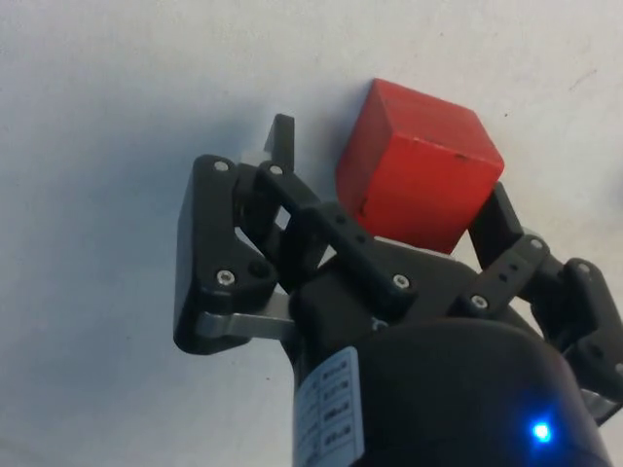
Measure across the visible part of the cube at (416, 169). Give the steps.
Actual size ≈ 6.8 cm
Edge pixels: (348, 141), (486, 199)
Apparent size = sqrt((486 - 348)^2 + (199 - 141)^2) = 150 px
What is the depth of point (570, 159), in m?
0.287
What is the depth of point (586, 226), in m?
0.313
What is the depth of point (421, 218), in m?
0.242
